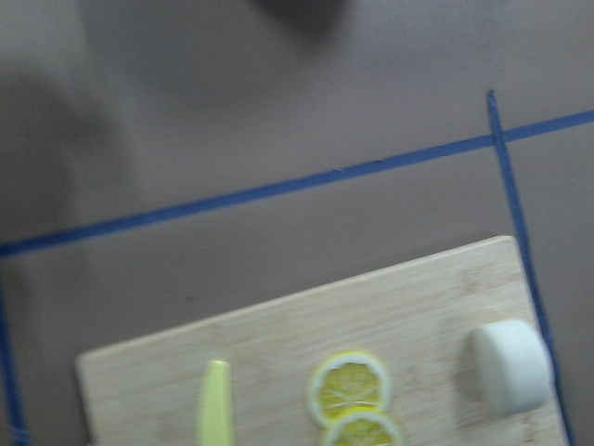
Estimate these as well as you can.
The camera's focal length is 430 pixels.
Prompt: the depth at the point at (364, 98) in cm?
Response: roughly 35cm

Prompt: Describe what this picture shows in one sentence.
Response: A light wooden board on a grey surface marked with blue lines holds two yellow lemon-like slices, a pale green elongated object and a white rounded object.

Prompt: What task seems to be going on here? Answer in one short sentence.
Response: Items are being arranged or picked up on a wooden board, perhaps as a pretend food preparation task.

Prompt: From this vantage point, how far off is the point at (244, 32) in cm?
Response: roughly 34cm

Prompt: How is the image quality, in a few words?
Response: Dim and rather blurry.

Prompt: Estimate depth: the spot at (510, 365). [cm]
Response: roughly 30cm

